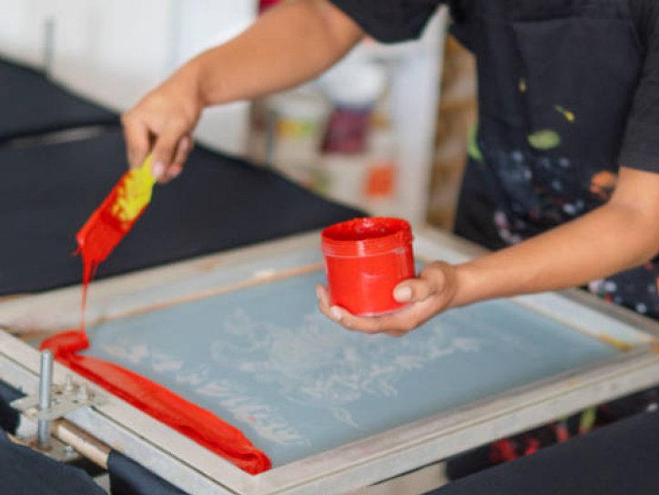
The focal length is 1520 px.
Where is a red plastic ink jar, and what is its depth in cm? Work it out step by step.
Pixel: (368, 262)
Edge pixels: (355, 314), (379, 218)
Size in the image = sqrt((379 - 355)^2 + (314 - 218)^2) = 99 px
Physical size: about 9.8 cm
Distance = focal length * physical size / size in the image = 1520 * 9.8 / 99 = 150.5 cm
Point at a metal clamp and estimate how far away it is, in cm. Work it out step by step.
Pixel: (54, 398)
Edge pixels: (31, 417), (73, 381)
Size in the image = sqrt((73 - 31)^2 + (417 - 381)^2) = 55 px
Physical size: about 5.5 cm
Distance = focal length * physical size / size in the image = 1520 * 5.5 / 55 = 152.0 cm
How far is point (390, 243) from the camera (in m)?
1.50
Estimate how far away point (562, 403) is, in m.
1.63
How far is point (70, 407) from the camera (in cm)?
150.3
